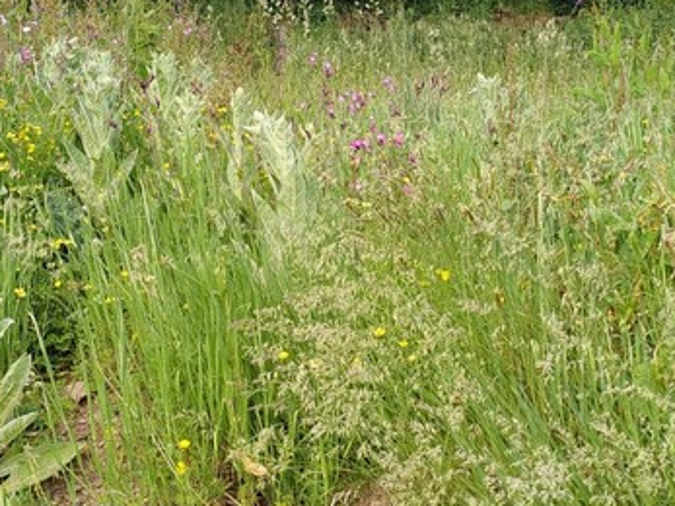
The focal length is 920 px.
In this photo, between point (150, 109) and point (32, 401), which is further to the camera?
point (150, 109)

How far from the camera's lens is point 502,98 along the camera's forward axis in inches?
114

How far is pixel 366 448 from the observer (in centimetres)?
181

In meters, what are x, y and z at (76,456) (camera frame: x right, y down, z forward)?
(-0.66, 0.51, 2.27)

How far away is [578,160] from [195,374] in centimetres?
120

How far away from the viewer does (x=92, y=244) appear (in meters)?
2.56

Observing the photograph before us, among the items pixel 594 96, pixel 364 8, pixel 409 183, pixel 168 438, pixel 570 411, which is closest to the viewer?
pixel 570 411

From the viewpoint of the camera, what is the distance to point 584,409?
1719 millimetres

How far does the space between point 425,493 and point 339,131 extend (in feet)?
6.16

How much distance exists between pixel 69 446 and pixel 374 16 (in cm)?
1142

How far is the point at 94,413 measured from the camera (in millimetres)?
2421

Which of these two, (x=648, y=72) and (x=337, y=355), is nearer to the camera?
(x=337, y=355)

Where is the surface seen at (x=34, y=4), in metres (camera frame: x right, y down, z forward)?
(-1.75, -1.43, 5.22)

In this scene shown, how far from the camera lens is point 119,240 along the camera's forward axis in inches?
104

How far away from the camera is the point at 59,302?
9.32ft

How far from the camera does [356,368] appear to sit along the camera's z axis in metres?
1.81

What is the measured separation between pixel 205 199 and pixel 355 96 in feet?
3.86

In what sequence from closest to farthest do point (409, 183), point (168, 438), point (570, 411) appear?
point (570, 411), point (168, 438), point (409, 183)

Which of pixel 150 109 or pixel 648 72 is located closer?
pixel 150 109

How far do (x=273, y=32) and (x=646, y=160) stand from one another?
28.8ft

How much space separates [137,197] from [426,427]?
1.78 meters

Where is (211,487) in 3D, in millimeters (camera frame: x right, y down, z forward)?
(-297, 549, 2136)

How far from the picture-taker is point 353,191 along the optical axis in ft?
9.56
